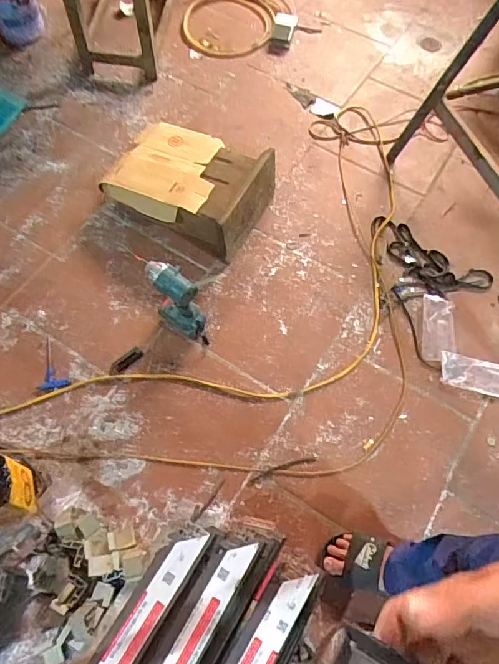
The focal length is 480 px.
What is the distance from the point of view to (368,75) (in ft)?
5.571

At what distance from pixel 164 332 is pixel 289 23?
4.351ft

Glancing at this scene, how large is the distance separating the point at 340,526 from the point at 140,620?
47.6cm

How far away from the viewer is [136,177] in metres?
1.366

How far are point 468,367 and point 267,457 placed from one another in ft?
1.881

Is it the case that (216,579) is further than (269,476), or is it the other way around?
(269,476)

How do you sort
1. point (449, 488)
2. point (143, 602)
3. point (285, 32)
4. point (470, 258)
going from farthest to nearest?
1. point (285, 32)
2. point (470, 258)
3. point (449, 488)
4. point (143, 602)

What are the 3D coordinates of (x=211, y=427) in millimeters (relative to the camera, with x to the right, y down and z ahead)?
(-94, 234, 1182)

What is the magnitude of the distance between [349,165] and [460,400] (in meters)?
0.794

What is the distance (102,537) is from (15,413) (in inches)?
14.77

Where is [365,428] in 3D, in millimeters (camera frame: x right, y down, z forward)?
(286, 239, 1192)

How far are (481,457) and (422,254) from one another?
0.580 m

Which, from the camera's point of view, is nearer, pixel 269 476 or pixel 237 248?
pixel 269 476

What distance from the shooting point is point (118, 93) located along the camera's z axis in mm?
1624

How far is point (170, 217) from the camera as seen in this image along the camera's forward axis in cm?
130.0

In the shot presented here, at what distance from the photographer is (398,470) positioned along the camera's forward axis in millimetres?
1158

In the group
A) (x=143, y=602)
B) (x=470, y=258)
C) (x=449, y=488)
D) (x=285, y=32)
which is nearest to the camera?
(x=143, y=602)

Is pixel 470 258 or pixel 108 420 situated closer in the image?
pixel 108 420

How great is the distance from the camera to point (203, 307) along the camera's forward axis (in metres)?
1.300

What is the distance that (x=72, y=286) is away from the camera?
4.359 ft

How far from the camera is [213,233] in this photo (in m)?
1.300

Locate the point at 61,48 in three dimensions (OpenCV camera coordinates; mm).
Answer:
(-653, -987, 1682)

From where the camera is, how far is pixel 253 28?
69.32 inches
